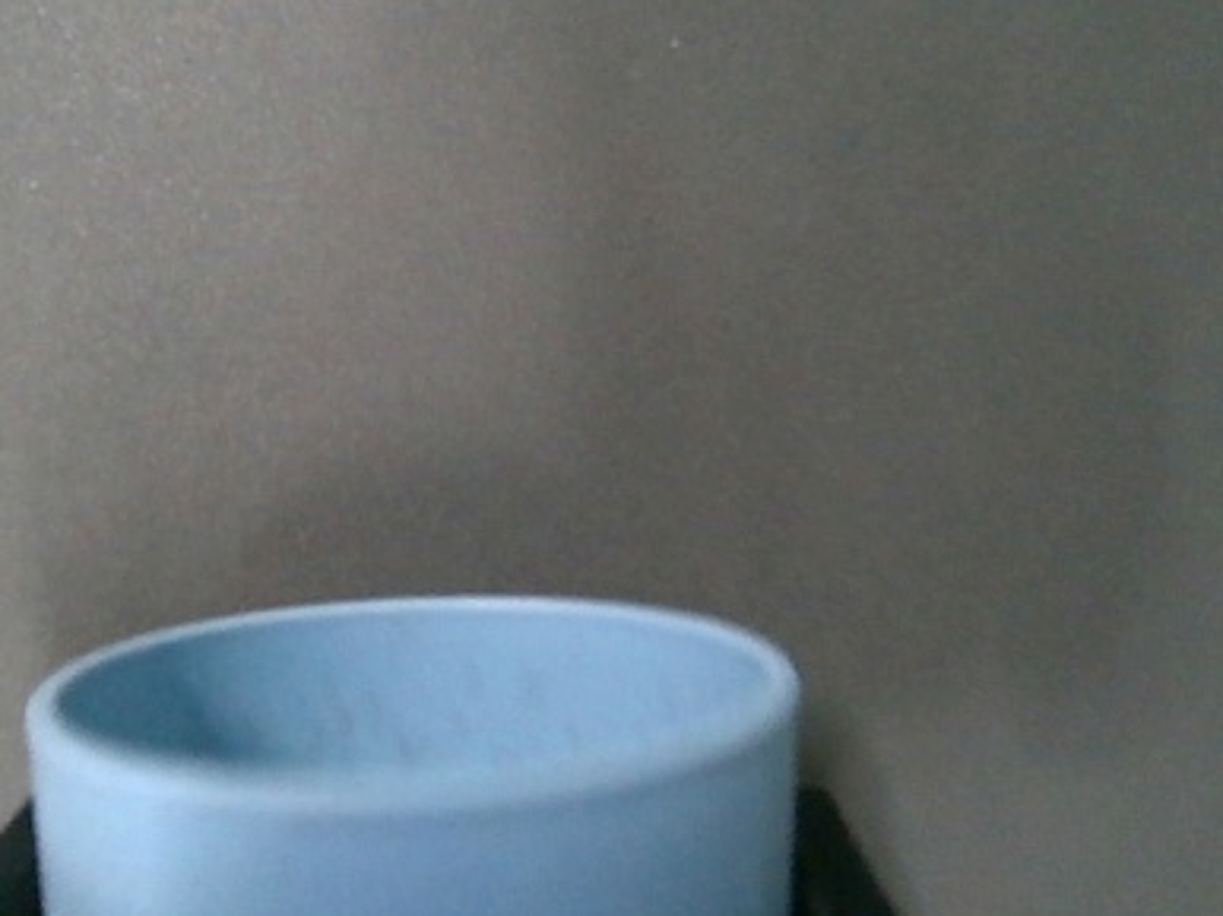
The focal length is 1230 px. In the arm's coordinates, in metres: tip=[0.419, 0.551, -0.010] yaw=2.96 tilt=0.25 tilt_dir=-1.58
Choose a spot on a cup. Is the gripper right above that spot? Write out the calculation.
Cup: at (419, 914)
Where the gripper would land: (409, 853)
Offset right in the image ≈ 0.007 m
Offset up in the image ≈ 0.007 m, ignoring height (the point only appears below the landing spot because of the viewpoint)
Image right, in the arm's axes = (cos(yaw), sin(yaw)) = (cos(2.96), sin(2.96)) = (-0.984, 0.181)
Image up, in the arm's axes = (-sin(yaw), cos(yaw)) = (-0.181, -0.984)
Move = offset right * image right + offset up * image up = 0.007 * (-0.984, 0.181) + 0.007 * (-0.181, -0.984) = (-0.008, -0.006) m
New position = tip + move = (0.419, 0.551) + (-0.008, -0.006) = (0.411, 0.545) m
Distance to move = sqrt((-0.008)^2 + (-0.006)^2) = 0.010 m
Lined up (within 0.02 m)? 0.010 < 0.02, so yes
